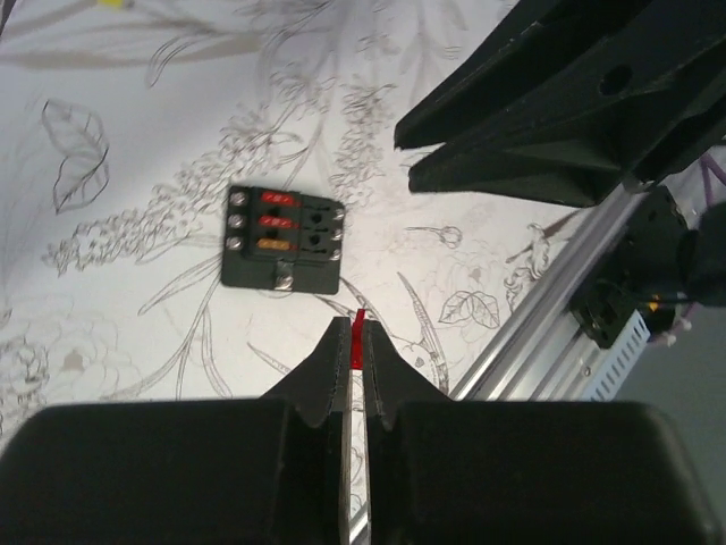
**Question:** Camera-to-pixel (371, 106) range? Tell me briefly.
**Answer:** Approximately 35.5 centimetres.

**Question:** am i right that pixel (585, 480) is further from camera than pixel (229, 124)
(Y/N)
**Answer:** N

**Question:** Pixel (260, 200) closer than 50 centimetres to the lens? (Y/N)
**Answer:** Y

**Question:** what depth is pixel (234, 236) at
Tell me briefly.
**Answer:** About 30.2 centimetres.

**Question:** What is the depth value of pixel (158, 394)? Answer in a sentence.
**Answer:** Its depth is about 28.7 centimetres.

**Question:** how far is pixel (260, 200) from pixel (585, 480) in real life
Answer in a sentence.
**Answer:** The distance is about 28.6 centimetres.

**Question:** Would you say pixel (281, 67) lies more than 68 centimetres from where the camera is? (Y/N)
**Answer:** N

